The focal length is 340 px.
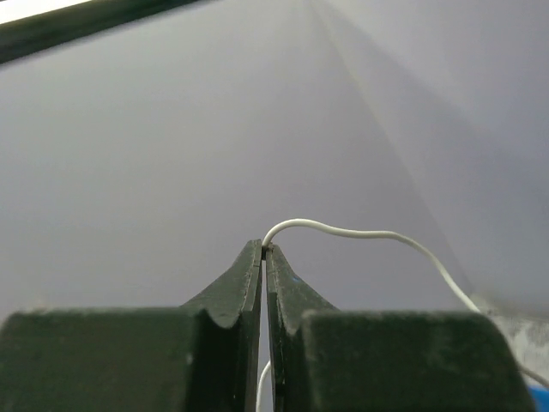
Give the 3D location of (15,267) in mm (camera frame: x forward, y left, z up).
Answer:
(534, 406, -94)

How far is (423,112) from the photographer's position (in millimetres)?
735

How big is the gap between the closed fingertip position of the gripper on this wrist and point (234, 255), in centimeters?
53.2

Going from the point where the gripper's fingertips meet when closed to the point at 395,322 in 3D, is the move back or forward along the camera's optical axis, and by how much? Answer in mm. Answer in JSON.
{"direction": "back", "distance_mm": 116}

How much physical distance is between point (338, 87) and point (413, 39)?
0.206 m

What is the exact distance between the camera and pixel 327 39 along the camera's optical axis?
837 mm

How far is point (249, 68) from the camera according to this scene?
74.2cm

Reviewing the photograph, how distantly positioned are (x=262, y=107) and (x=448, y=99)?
381 millimetres

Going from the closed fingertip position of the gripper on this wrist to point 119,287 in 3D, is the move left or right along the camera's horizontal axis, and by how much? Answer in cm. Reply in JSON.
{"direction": "left", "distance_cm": 25.7}

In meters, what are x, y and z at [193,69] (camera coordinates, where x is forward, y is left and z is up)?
(0.692, 0.154, 0.287)

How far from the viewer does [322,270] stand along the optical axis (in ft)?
2.426

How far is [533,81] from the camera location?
21.14 inches

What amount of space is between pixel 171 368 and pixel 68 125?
0.680 meters

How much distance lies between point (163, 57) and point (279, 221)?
0.410m

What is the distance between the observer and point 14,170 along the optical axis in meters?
0.554

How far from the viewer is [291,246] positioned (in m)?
0.719

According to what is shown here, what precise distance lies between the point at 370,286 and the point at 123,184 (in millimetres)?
577

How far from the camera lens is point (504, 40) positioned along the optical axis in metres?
0.538

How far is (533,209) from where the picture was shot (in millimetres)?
651

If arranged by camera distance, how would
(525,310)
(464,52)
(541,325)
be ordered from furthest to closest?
1. (525,310)
2. (541,325)
3. (464,52)

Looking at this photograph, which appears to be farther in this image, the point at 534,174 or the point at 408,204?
the point at 408,204

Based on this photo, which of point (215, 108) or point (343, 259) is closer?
point (215, 108)

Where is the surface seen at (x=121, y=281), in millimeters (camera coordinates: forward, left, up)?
(587, 257, -126)

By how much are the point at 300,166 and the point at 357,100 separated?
24.9cm

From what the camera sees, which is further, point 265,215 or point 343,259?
point 343,259

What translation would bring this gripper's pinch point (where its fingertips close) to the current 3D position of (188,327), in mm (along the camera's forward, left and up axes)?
(-117, 6, 6)

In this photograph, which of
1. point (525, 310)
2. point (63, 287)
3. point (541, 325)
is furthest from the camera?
point (525, 310)
